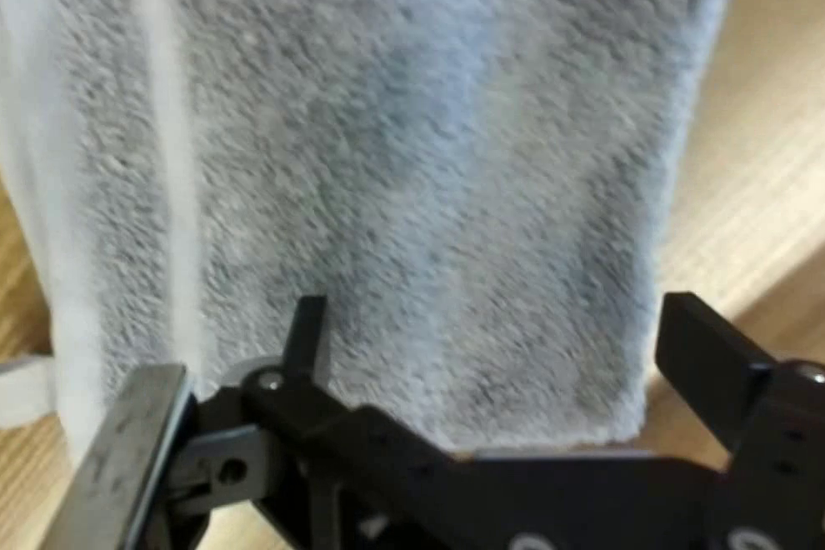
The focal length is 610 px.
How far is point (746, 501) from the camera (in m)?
0.075
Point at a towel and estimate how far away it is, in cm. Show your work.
Location: (377, 192)
Edges: (13, 205), (669, 205)
Apparent span = 669 - 13 = 656 px
Real span ~ 19.1 cm
Depth = focal length * real span / apparent span = 610 * 19.1 / 656 = 17.8 cm
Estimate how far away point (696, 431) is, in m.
0.232
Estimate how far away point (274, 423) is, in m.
0.104
